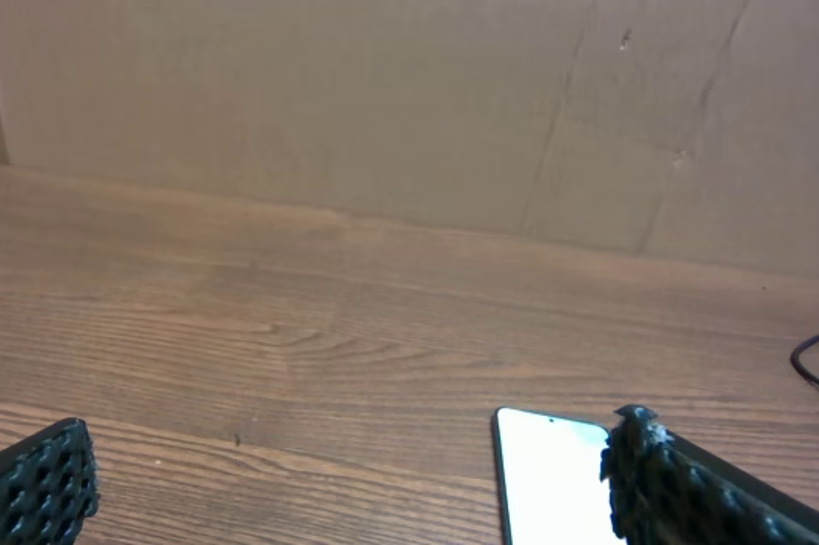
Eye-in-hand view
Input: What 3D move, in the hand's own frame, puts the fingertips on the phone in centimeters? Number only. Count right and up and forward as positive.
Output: [13.7, -17.1, 16.7]
